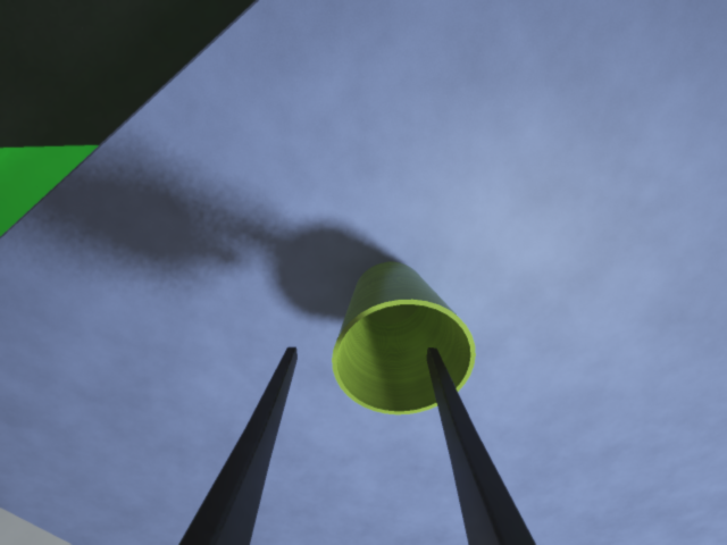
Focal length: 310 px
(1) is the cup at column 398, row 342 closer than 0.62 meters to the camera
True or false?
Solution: true
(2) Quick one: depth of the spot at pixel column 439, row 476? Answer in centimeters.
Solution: about 36.8 centimeters
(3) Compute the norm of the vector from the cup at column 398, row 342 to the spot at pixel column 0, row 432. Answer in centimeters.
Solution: about 43.5 centimeters
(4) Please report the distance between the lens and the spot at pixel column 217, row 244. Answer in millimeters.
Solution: about 247 millimeters
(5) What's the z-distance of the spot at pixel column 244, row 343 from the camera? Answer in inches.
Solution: about 11.2 inches
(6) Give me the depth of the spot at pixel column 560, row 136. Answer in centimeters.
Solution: about 21.9 centimeters
